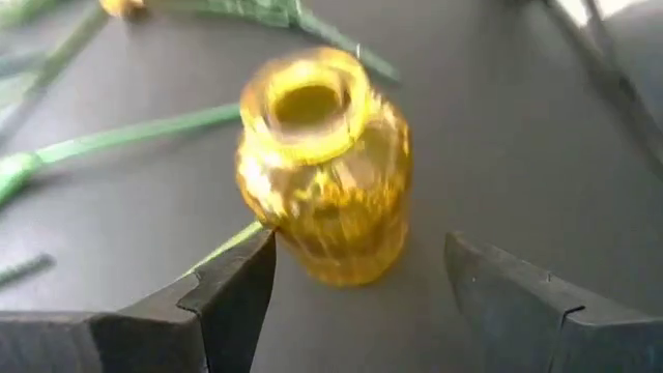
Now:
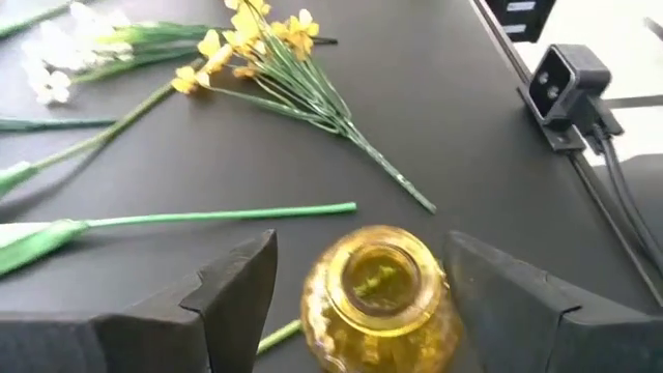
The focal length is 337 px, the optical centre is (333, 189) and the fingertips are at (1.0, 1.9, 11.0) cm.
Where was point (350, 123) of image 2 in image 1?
[300, 10]
